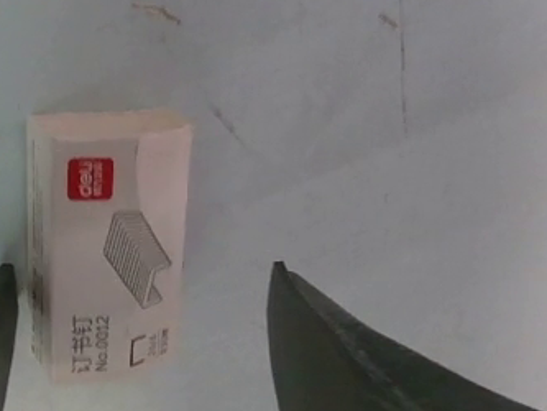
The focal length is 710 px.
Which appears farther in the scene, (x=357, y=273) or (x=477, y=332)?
(x=477, y=332)

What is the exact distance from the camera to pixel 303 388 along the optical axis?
11.6cm

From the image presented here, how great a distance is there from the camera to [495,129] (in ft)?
0.695

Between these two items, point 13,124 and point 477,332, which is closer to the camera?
point 13,124

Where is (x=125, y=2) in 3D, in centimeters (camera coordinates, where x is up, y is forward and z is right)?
(4.0, 13.7, -2.9)

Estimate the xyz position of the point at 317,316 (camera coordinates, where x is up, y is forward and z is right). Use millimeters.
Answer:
(-17, 112, 6)

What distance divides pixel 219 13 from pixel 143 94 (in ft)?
0.076

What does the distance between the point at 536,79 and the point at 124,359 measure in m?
0.141

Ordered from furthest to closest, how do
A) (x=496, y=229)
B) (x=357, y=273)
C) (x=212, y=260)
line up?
(x=496, y=229) → (x=357, y=273) → (x=212, y=260)

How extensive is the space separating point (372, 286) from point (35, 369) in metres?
0.098

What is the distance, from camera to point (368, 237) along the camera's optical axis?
201mm

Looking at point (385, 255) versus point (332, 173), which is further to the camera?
point (385, 255)

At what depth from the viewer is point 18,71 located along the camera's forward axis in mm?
130

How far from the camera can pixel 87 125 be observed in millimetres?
133

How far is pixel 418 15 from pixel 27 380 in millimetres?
128

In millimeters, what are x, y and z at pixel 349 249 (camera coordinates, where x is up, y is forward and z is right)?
(-12, 199, 19)

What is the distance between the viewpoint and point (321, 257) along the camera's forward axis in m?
0.194

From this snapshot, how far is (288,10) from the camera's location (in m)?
0.159

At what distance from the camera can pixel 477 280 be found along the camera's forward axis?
9.27 inches

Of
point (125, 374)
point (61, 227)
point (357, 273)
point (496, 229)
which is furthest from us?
point (496, 229)

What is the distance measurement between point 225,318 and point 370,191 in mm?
51

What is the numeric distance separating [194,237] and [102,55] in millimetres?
51

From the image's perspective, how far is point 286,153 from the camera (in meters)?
0.174
